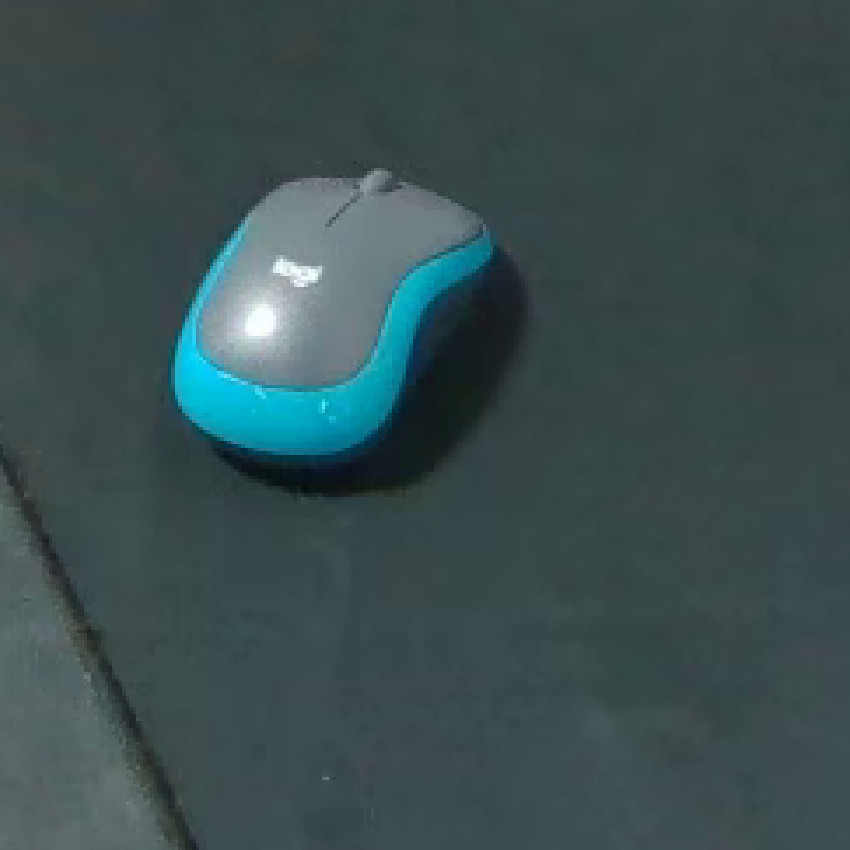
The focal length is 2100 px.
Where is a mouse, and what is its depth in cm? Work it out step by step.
Location: (327, 330)
Edge pixels: (221, 253), (417, 375)
Span in the image = √((417 - 221)² + (375 - 253)²) = 231 px
True span ≈ 5.6 cm
Distance from the camera = focal length × true span / span in the image = 2100 × 5.6 / 231 = 50.9 cm
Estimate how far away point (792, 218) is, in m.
0.564
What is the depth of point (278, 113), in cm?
59.8
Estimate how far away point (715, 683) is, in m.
0.462
